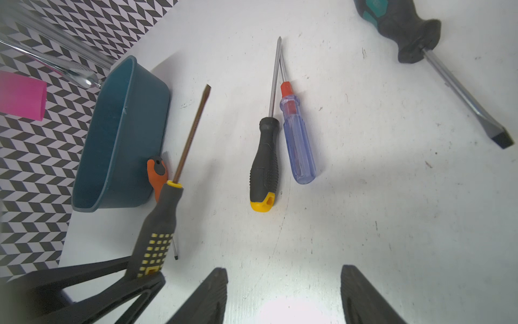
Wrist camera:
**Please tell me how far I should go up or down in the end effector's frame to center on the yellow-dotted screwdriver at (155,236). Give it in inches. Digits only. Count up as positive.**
-1.4

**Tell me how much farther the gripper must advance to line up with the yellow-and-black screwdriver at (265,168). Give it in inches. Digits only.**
3.3

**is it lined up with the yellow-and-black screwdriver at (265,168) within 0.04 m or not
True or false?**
true

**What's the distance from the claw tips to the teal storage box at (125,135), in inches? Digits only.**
11.4

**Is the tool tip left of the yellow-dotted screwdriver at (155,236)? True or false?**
false

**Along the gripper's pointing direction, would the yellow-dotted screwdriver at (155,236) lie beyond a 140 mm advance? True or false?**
false

